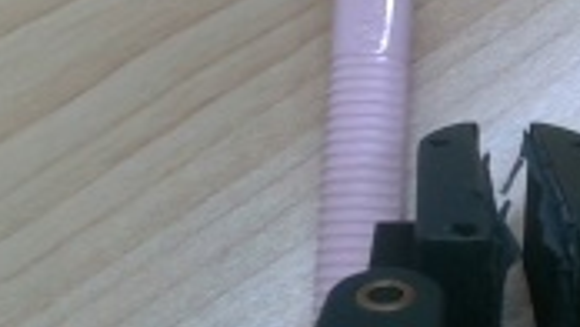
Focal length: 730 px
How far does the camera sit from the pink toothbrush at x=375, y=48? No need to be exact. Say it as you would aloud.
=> Twelve centimetres
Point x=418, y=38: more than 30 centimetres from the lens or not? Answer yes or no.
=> No
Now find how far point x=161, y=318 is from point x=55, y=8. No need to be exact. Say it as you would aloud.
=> Six centimetres
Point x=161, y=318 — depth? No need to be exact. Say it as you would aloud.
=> Twelve centimetres
